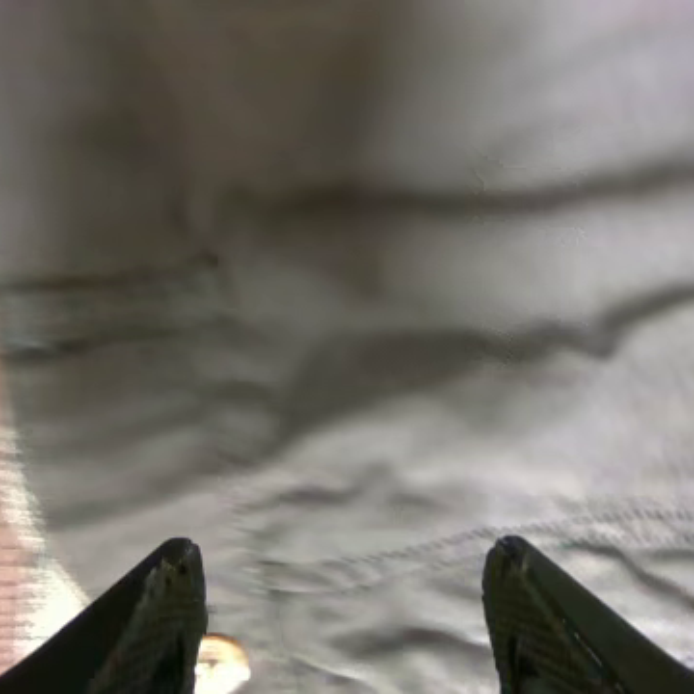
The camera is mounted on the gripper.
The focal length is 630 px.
horizontal and vertical gripper correction for the grey cloth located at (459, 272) ... right by 0.028 m / up by 0.021 m
TCP to the grey cloth along tool axis ... 0.075 m
